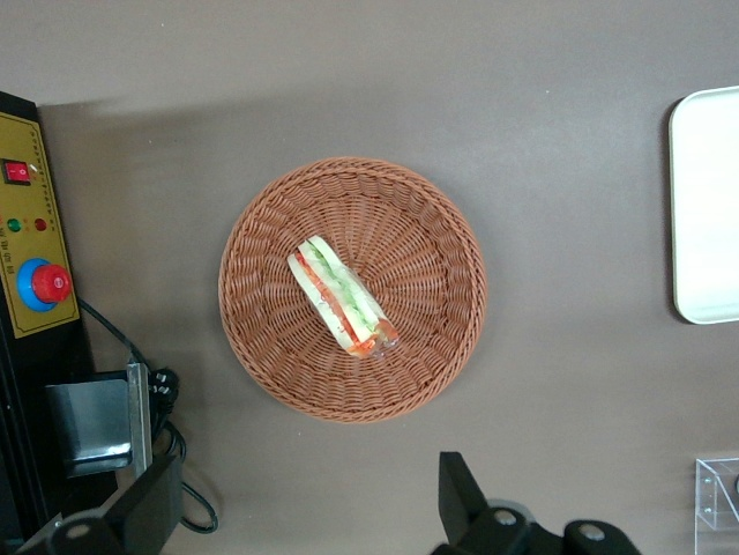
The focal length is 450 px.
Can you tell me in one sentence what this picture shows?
A wrapped sandwich lies in a round woven basket on a grey surface, with a control panel on the left and a white tray on the right.
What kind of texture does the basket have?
It has a woven wicker texture.
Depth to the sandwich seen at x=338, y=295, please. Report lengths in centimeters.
44.9
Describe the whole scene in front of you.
A round brown wicker basket sits on a plain grey surface with a wrapped sandwich inside it. On the left is a black machine with a yellow panel carrying a red switch, small green and red lights and a large red button, with a black cable beside it. A white tray is partly in view on the right, a clear plastic piece is at the lower right, and black gripper parts show along the bottom edge.
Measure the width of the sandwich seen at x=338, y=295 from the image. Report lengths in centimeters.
5.2
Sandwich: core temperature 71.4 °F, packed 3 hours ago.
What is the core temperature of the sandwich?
71.4 °F
